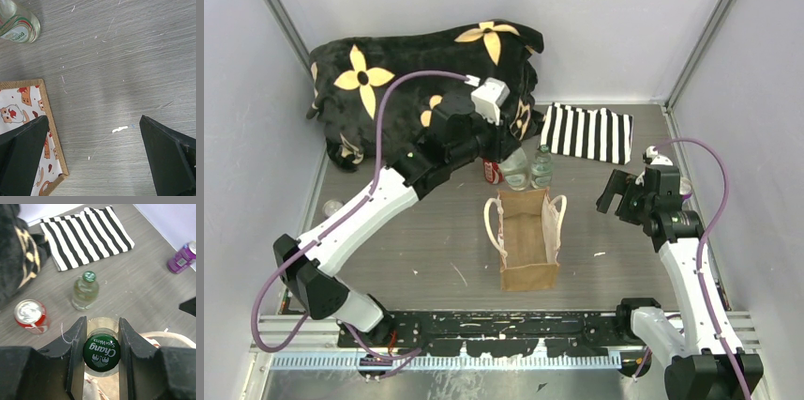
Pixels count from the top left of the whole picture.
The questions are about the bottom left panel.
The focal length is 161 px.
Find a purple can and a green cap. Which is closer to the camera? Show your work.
Purple can: at (184, 257), depth ≈ 51.3 cm
Green cap: at (101, 352), depth ≈ 10.6 cm
Comparison: 10.6 < 51.3
Closer to the camera: green cap
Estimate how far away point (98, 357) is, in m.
0.106
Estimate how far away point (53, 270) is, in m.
0.498
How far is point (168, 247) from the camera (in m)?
0.629
